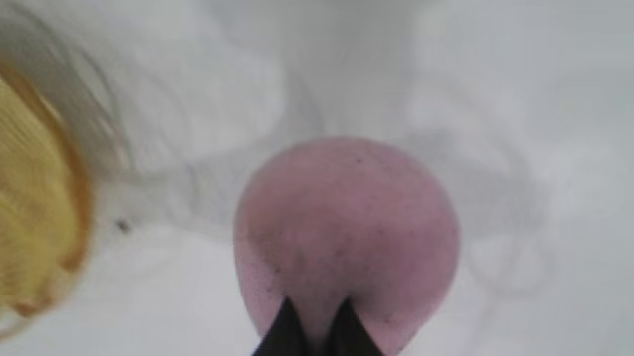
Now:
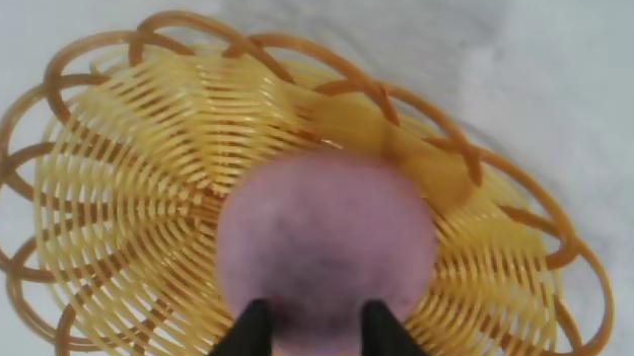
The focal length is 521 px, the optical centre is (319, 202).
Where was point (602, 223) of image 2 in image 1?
[158, 80]
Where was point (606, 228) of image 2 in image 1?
[164, 83]
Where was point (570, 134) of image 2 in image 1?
[103, 9]
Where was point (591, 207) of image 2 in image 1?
[144, 68]
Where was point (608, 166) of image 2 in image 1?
[145, 29]
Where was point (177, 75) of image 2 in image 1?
out of view
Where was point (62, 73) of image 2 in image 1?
out of view
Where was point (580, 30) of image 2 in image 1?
out of view
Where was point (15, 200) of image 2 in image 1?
out of view
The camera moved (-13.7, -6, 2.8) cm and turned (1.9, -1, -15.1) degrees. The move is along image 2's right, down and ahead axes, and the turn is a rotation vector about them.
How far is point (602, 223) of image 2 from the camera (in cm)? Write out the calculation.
Match in image 1: (158, 80)
Lens distortion: small
Without the rotation = (158, 80) rotated by (-1.9, 1, 15.1) degrees = (204, 62)
Parallax in x = 204 − 602 = -398 px
Pixels from centre = 204 − 319 = -115 px
Depth = (focal length × move right − pixels from centre × move ahead) ÷ parallax = (521 × (-13.7) − (-115) × 2.8) ÷ (-398) = (-7137.7 − (-322)) ÷ (-398) = -6815.7 ÷ (-398) = 17.1 cm
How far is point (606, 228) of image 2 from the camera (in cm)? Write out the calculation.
Match in image 1: (164, 83)
Lens distortion: small
Without the rotation = (164, 83) rotated by (-1.9, 1, 15.1) degrees = (209, 67)
Parallax in x = 209 − 606 = -397 px
Pixels from centre = 209 − 319 = -110 px
Depth = (focal length × move right − pixels from centre × move ahead) ÷ parallax = (521 × (-13.7) − (-110) × 2.8) ÷ (-397) = (-7137.7 − (-308)) ÷ (-397) = -6829.7 ÷ (-397) = 17.2 cm
